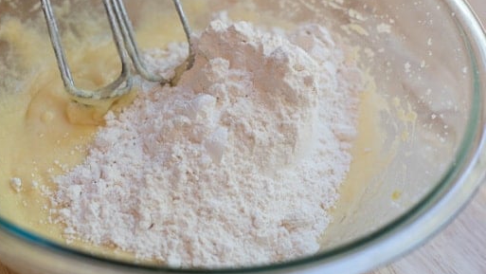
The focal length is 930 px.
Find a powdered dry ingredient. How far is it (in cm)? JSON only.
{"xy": [221, 155], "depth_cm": 36.7}
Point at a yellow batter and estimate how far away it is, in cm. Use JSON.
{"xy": [63, 125], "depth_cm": 40.7}
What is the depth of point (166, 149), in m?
0.373
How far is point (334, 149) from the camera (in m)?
0.391
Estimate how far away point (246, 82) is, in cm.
38.6
